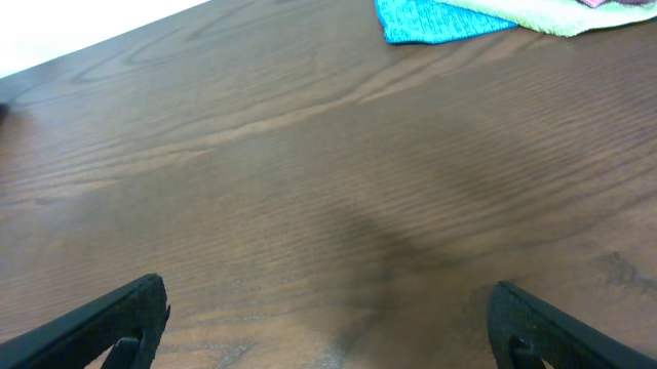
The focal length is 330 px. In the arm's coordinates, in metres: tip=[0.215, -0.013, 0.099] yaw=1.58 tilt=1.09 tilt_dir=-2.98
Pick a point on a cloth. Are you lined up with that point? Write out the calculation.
Cloth: at (418, 21)
Spot straight below the gripper: (383, 363)
Error right in the picture ≈ 0.068 m
Error up in the picture ≈ 0.303 m
Picture right, in the arm's axes = (cos(yaw), sin(yaw)) = (cos(1.58), sin(1.58)) = (-0.009, 1.000)
Picture up, in the arm's axes = (-sin(yaw), cos(yaw)) = (-1.000, -0.009)
Move = error right × picture right + error up × picture up = 0.068 × (-0.009, 1.000) + 0.303 × (-1.000, -0.009) = (-0.304, 0.065) m
Goal = tip + move = (0.215, -0.013) + (-0.304, 0.065) = (-0.089, 0.052) m
Distance to move = √((-0.304)² + 0.065²) = 0.311 m
Lined up (within 0.02 m)? 0.311 ≥ 0.02, so no
